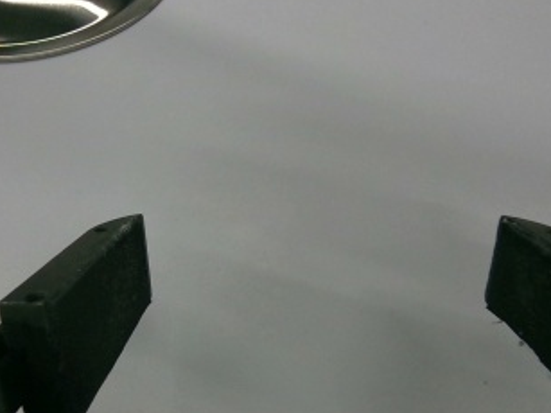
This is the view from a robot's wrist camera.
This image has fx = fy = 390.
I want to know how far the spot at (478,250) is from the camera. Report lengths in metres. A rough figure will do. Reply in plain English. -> The spot at (478,250) has a depth from the camera of 0.13 metres.
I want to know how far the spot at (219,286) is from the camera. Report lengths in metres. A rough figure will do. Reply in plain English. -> The spot at (219,286) has a depth from the camera of 0.12 metres.
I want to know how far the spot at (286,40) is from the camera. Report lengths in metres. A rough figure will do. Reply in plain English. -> The spot at (286,40) has a depth from the camera of 0.18 metres.
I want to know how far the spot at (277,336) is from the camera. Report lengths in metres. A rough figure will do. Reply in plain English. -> The spot at (277,336) has a depth from the camera of 0.11 metres.
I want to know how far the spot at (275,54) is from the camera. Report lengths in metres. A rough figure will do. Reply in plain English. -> The spot at (275,54) has a depth from the camera of 0.17 metres.
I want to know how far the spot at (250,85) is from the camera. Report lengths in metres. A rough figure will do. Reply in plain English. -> The spot at (250,85) has a depth from the camera of 0.16 metres.
